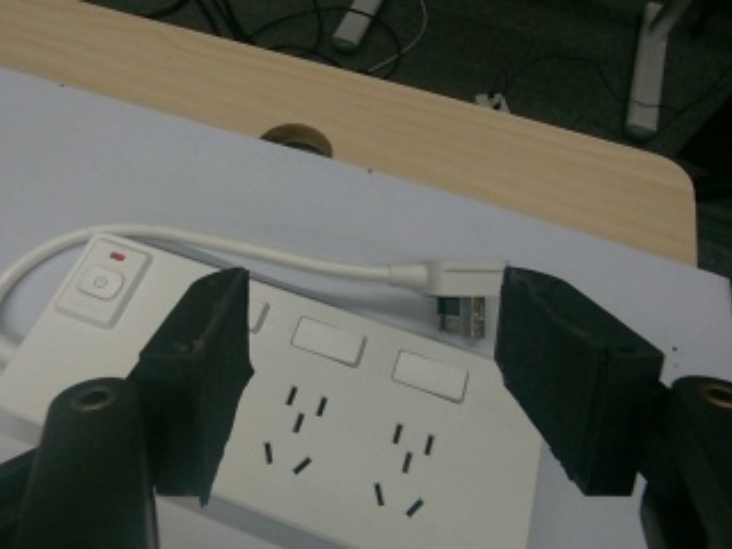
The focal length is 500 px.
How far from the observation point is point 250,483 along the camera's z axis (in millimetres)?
181

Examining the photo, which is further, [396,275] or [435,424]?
[396,275]

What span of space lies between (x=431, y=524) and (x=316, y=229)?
0.15m

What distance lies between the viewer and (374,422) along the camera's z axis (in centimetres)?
19.5

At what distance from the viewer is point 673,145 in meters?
1.19

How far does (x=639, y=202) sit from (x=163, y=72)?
12.80 inches

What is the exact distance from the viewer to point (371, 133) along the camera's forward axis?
0.33m

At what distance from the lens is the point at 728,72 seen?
52.07 inches

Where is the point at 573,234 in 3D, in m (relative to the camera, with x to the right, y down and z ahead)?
(0.110, -0.021, 0.274)

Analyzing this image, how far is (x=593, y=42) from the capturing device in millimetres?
1338

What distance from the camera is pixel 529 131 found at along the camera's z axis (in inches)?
13.30

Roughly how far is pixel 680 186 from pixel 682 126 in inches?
42.65

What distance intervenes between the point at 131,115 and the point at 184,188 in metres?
0.07

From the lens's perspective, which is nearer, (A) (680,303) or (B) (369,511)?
(B) (369,511)

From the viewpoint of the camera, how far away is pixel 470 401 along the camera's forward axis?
7.96 inches

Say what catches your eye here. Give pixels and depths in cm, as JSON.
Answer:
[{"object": "strip", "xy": [303, 435], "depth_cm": 19.0}]

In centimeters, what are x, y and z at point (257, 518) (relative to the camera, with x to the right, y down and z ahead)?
(-4.4, 9.8, 19.7)
